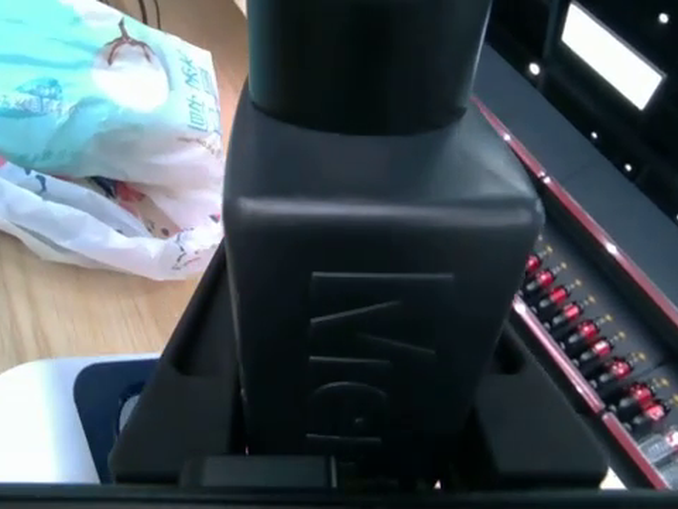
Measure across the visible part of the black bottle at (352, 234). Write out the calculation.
True size ≈ 3.6 cm
Edges: (226, 234), (537, 234)
Apparent size = 537 - 226 = 311 px
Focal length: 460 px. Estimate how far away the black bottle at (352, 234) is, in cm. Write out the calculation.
Distance = focal length × true size / apparent size = 460 × 3.6 / 311 = 5.3 cm
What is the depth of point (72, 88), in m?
0.211
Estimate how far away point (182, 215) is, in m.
0.324
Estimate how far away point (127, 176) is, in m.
0.288
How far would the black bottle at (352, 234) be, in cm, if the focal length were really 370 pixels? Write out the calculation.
Distance = focal length × true size / apparent size = 370 × 3.6 / 311 = 4.3 cm
